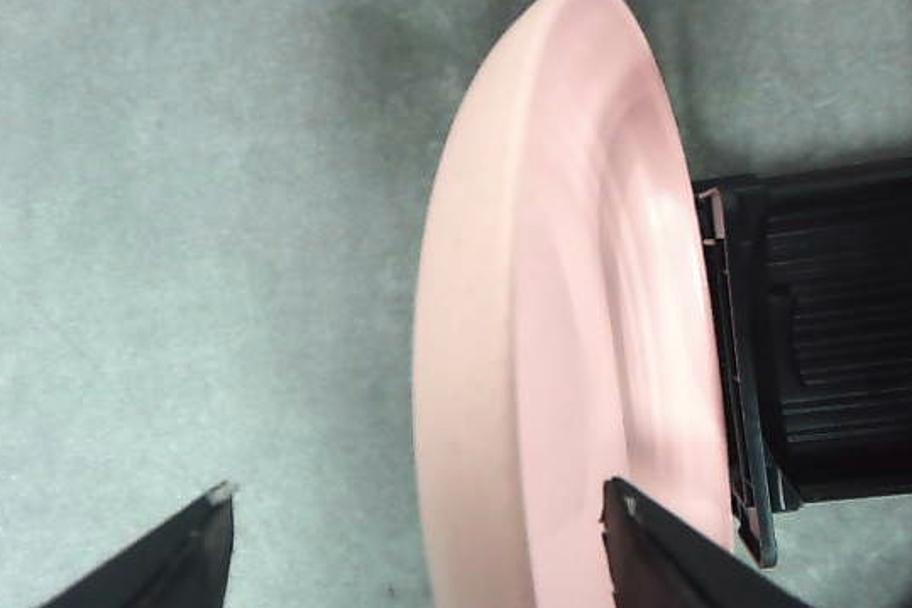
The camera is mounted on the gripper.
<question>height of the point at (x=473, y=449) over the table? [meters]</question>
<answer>0.181</answer>
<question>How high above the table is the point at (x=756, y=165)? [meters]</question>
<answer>0.000</answer>
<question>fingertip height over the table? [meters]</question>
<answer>0.176</answer>
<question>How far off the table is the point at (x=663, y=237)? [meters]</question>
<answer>0.056</answer>
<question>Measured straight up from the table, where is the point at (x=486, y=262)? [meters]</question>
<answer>0.176</answer>
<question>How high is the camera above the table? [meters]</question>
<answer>0.295</answer>
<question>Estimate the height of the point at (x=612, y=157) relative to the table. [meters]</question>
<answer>0.066</answer>
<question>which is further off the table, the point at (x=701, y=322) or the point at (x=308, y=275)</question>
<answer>point at (x=701, y=322)</answer>
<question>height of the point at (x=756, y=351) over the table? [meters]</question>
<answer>0.057</answer>
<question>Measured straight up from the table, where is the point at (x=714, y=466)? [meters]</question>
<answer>0.059</answer>
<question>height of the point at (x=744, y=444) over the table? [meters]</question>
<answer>0.058</answer>
